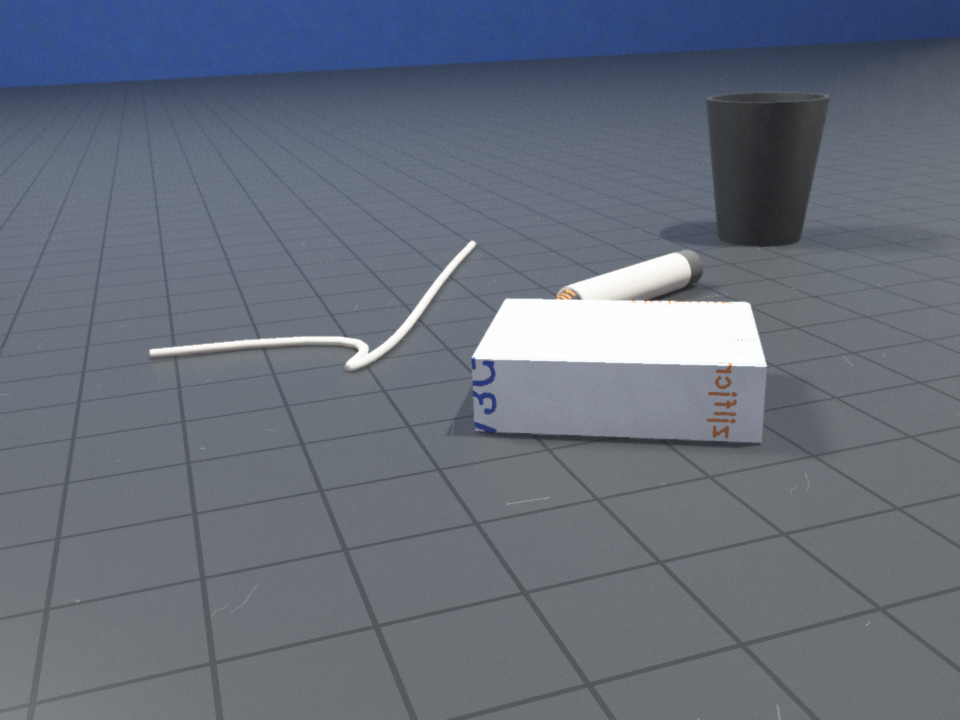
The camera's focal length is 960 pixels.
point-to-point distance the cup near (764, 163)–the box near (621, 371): 292mm
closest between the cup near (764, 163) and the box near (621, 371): The box
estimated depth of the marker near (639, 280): 462mm
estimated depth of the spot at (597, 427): 324mm
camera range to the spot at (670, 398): 315mm
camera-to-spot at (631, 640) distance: 219mm
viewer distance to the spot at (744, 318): 352mm
